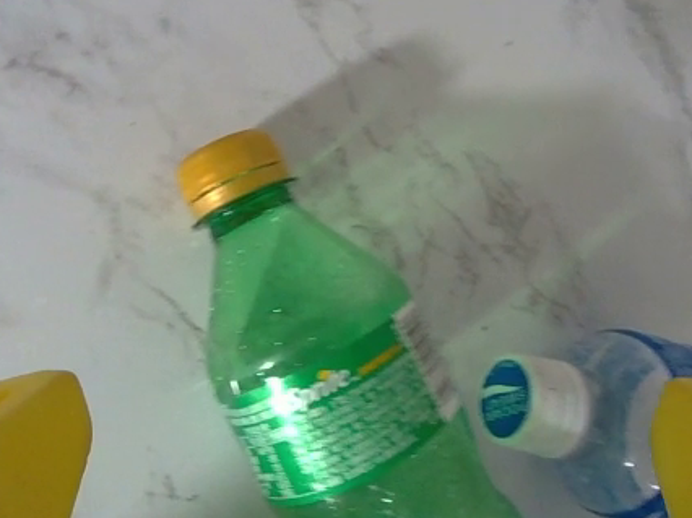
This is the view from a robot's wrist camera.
What's the approach distance from the fingertips to the yellow cap? (Unit: centimeters) Number only.

8.5

Please report the left/right offset of the green bottle from the gripper. (Unit: centimeters)

0.8 left

how far is the yellow cap off the gripper centerline, left or right? (Unit: centimeters)

3.5 left

